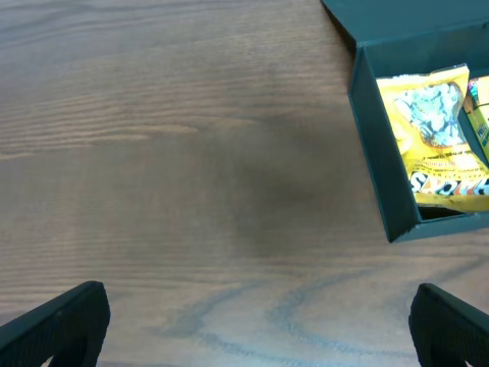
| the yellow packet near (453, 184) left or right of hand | right |
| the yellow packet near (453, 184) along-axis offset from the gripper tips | 8.0 in |
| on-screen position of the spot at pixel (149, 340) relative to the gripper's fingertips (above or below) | below |
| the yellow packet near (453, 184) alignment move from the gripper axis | right: 7.2 in / down: 2.4 in |
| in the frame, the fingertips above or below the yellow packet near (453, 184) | below |
